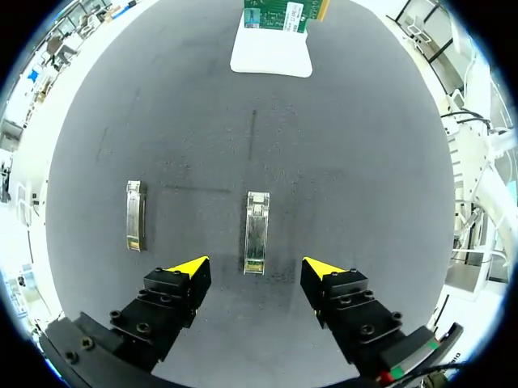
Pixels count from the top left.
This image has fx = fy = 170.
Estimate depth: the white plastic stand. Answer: About 0.129 m
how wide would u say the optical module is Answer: About 0.015 m
